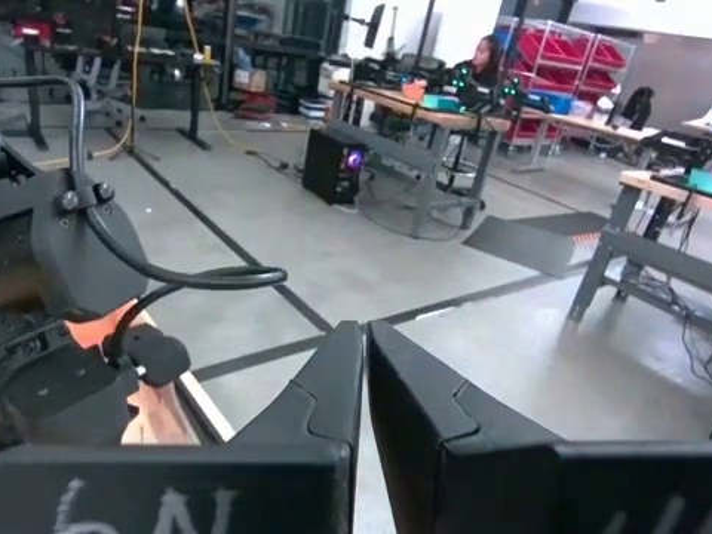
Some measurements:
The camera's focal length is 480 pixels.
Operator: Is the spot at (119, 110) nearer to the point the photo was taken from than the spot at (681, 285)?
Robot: no
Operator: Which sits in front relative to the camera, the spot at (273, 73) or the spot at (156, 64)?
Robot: the spot at (156, 64)
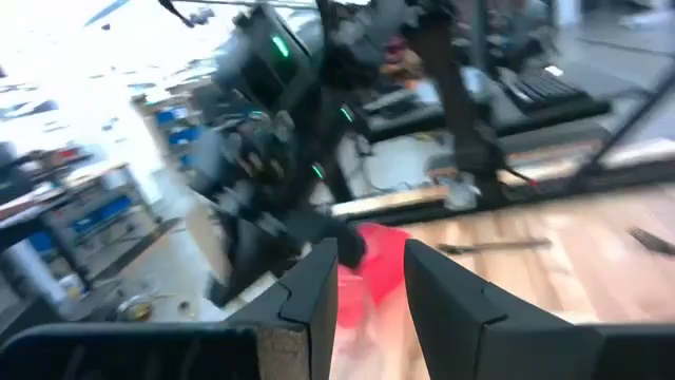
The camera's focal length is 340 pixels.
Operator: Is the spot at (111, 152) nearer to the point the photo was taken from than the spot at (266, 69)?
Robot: no
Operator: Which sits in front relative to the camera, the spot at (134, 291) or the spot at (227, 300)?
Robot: the spot at (227, 300)
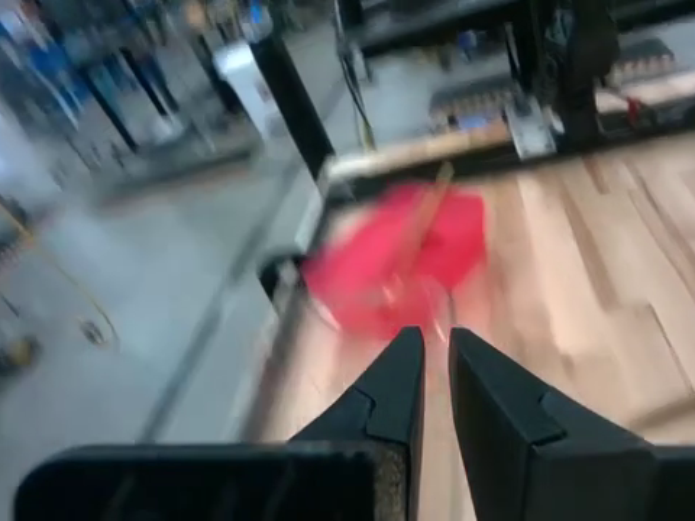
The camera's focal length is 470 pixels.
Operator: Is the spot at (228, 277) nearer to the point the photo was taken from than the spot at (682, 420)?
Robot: no
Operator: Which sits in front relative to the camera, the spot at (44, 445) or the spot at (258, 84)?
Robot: the spot at (44, 445)
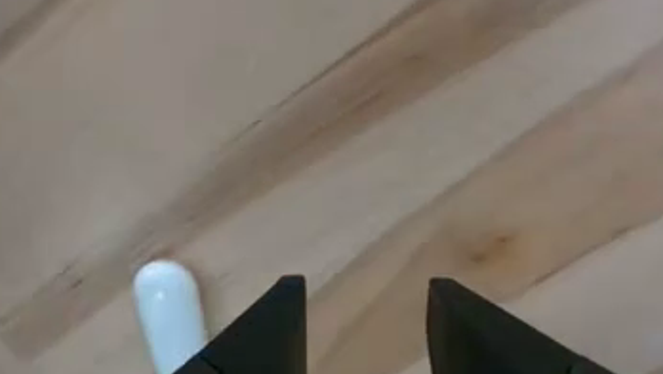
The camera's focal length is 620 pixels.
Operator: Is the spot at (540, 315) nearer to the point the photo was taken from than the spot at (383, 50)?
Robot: no
